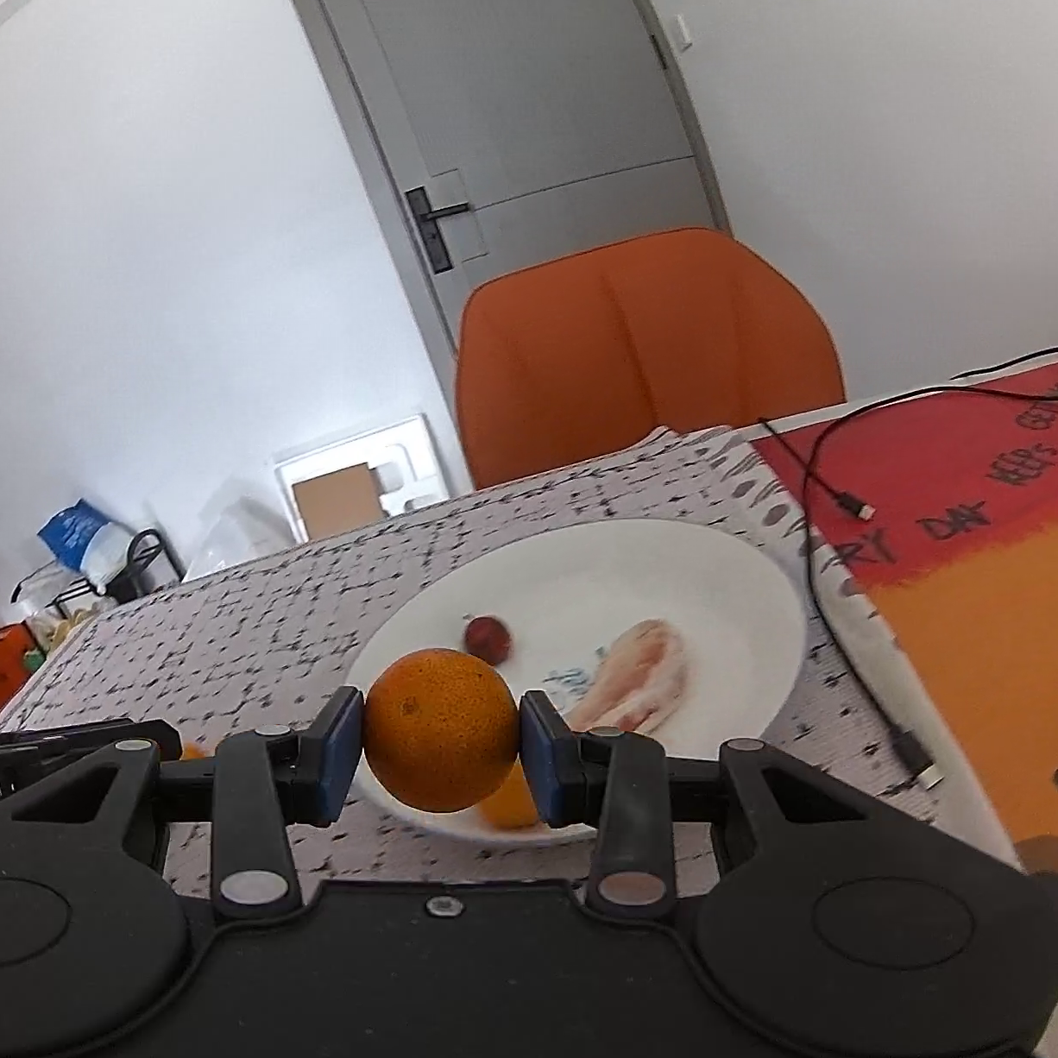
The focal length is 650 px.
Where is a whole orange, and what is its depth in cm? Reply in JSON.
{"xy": [437, 716], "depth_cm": 12.1}
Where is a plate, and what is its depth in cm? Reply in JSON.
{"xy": [567, 588], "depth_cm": 33.7}
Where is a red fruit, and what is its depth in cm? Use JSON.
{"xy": [486, 634], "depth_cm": 31.7}
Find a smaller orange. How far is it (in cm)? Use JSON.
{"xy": [510, 809], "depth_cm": 21.0}
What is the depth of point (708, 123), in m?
1.253
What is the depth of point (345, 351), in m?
1.682
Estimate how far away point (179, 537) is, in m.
1.974
